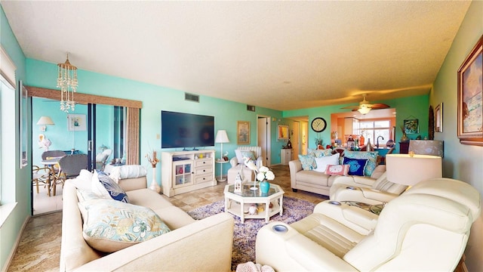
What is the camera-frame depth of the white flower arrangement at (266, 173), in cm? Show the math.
Opposite edges: (256, 174), (274, 174)
True size across the view: about 25.6 cm
Apparent size = 274 - 256 = 18 px
Focal length: about 180 px
Distance = focal length * true size / apparent size = 180 * 25.6 / 18 = 256.0 cm
